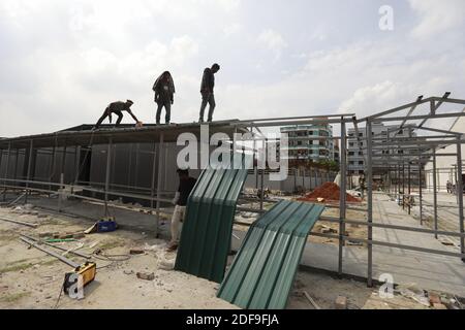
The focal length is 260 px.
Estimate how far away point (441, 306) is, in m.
3.732
